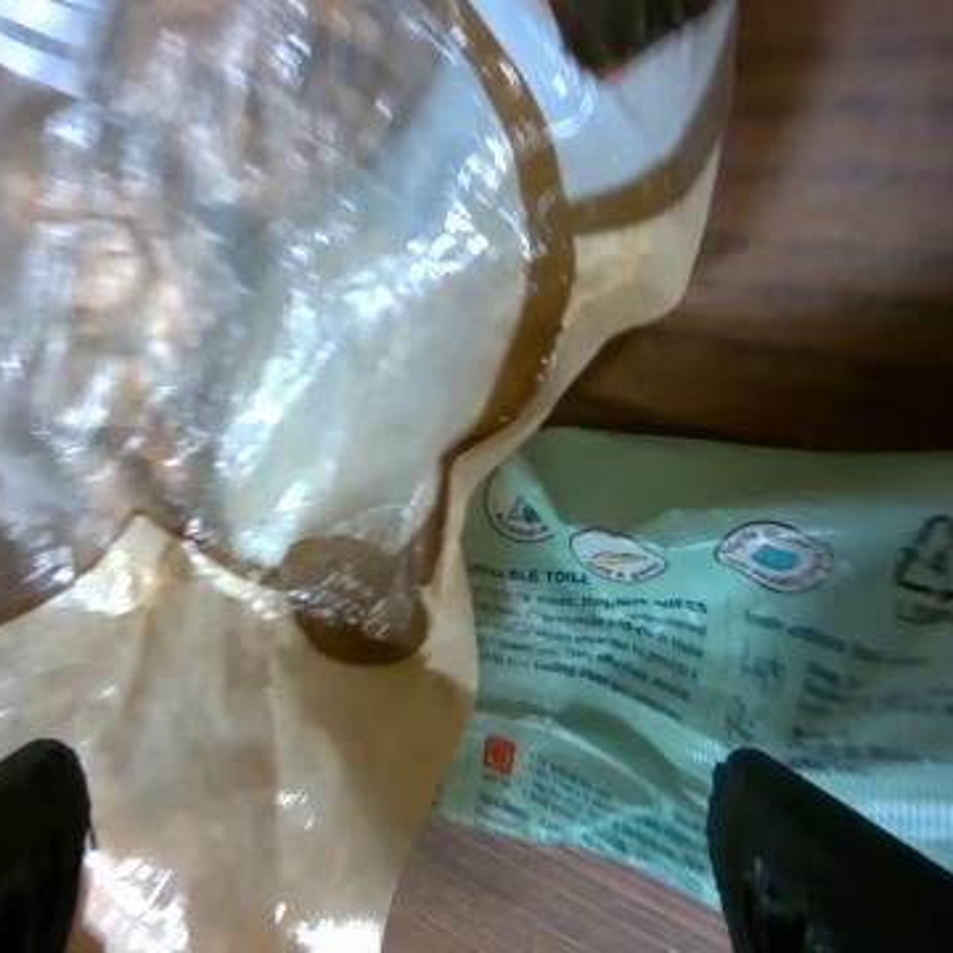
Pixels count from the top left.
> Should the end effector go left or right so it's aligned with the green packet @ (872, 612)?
Right.
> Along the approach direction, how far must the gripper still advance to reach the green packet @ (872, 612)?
2.2 cm.
